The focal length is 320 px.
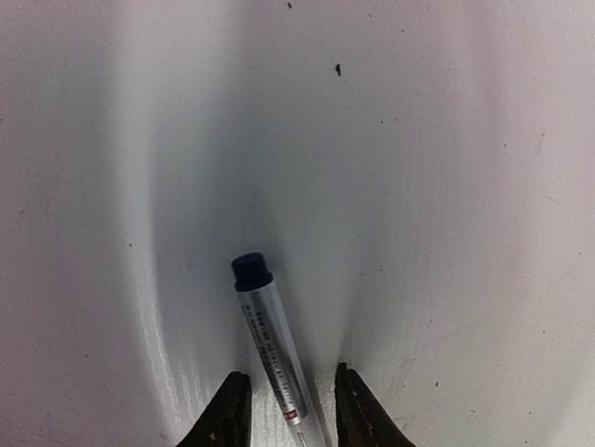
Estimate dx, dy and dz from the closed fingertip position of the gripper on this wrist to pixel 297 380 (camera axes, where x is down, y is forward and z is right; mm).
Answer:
(-1, 1, 0)

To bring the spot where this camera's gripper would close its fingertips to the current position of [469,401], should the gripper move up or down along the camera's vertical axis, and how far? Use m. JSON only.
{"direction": "down", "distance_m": 0.021}

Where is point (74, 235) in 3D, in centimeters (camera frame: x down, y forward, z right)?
(0.4, 9.6, -7.7)

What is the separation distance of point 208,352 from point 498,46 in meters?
0.14

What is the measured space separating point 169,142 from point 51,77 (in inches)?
2.37

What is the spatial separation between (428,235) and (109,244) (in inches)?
4.08

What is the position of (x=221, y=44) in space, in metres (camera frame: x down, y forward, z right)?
(-0.054, 0.085, -0.021)

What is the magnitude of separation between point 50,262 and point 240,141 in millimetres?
87

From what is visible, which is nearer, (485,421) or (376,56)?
(376,56)

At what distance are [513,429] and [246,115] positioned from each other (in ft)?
0.58

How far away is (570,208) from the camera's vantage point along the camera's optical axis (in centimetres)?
8.9

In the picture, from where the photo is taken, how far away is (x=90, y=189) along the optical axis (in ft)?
0.31

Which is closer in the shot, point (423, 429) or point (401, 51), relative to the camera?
point (401, 51)

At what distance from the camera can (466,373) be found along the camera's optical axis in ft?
0.33

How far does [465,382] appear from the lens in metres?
0.10

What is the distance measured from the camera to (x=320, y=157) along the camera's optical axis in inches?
3.54

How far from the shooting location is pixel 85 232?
0.315 feet

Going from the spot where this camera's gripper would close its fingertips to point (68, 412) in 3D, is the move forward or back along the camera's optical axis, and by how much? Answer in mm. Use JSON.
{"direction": "forward", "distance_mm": 18}

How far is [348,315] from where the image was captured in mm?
97

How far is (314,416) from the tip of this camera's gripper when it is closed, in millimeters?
23

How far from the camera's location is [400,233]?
0.09 m

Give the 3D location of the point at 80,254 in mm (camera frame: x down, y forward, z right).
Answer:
(11, 97, -75)

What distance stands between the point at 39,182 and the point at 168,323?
72mm

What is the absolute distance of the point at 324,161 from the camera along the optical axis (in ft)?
0.29
